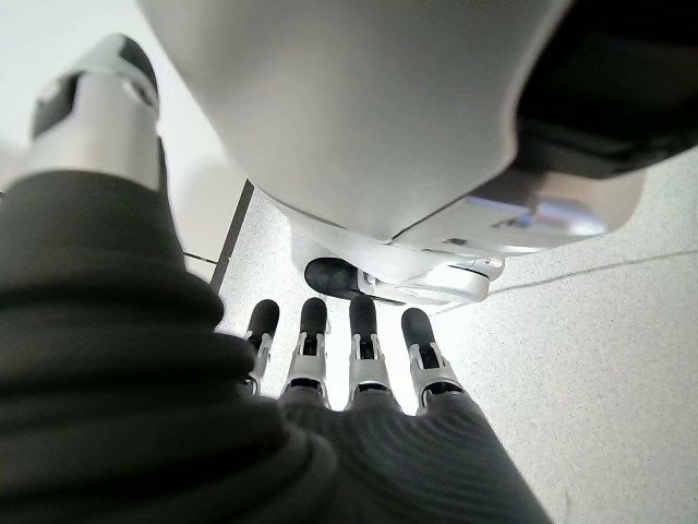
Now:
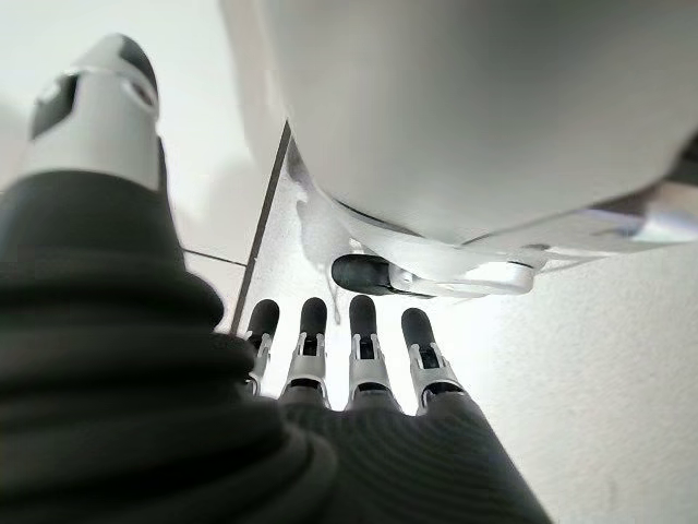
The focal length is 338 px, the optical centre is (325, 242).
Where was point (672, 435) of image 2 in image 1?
[628, 451]
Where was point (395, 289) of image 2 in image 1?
[364, 294]
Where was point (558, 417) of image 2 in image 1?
[519, 429]
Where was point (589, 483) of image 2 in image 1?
[546, 496]
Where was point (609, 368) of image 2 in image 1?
[570, 382]
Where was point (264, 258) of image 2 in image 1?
[238, 257]
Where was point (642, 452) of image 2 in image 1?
[599, 467]
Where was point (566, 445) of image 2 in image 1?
[525, 458]
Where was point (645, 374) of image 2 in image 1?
[604, 390]
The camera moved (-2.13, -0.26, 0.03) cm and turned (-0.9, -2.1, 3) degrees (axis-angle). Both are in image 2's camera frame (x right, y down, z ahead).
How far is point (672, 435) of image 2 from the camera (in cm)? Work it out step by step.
Same point in image 1: (628, 451)
Lens distortion: too large to triangulate
Estimated depth ≈ 55.3 cm
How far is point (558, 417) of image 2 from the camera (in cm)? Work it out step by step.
Same point in image 1: (519, 429)
Lens distortion: too large to triangulate
Estimated depth ≈ 55.8 cm
